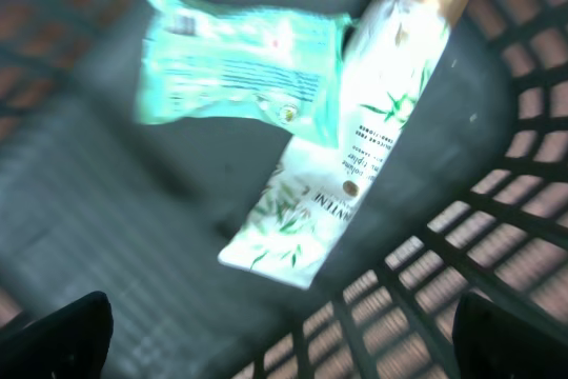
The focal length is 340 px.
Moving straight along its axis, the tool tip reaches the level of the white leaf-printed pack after 11.0 centimeters.
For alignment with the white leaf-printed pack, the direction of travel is right.
